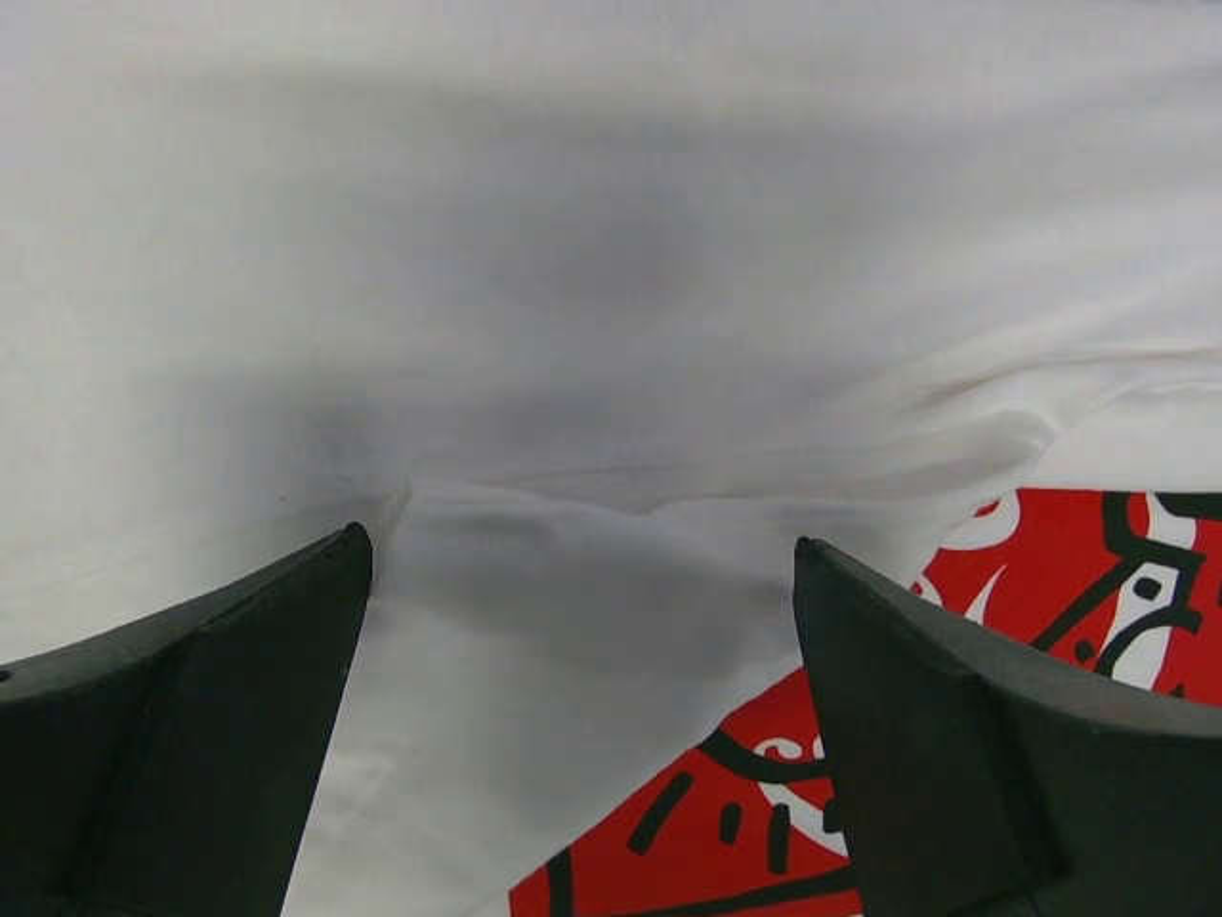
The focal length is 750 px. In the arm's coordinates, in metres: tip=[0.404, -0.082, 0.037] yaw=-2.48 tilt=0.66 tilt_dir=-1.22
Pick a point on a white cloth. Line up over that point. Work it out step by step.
White cloth: pixel (676, 287)
Where the gripper would land: (563, 520)
Offset right in the picture ≈ 0.025 m
Offset up in the picture ≈ 0.050 m
Picture right, in the arm's axes = (cos(yaw), sin(yaw)) = (cos(-2.48), sin(-2.48)) = (-0.789, -0.614)
Picture up, in the arm's axes = (-sin(yaw), cos(yaw)) = (0.614, -0.789)
Move = offset right × picture right + offset up × picture up = 0.025 × (-0.789, -0.614) + 0.050 × (0.614, -0.789) = (0.011, -0.055) m
Goal = tip + move = (0.404, -0.082) + (0.011, -0.055) = (0.415, -0.137) m
Distance to move = √(0.011² + (-0.055)²) = 0.056 m
Lined up before the move (within 0.02 m)? 0.056 ≥ 0.02, so no
